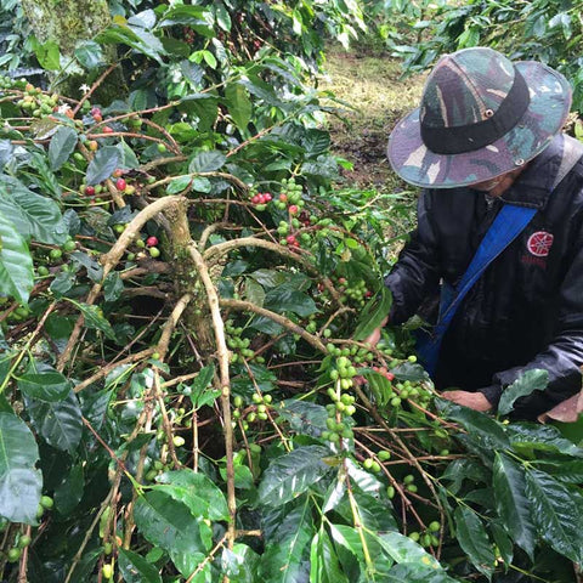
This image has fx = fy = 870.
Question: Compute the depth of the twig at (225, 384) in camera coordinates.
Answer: 1.2 meters

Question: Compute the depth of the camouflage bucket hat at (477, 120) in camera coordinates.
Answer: 1.5 meters

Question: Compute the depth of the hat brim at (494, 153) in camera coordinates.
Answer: 1.5 meters

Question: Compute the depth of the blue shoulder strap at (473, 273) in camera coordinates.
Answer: 1.7 meters

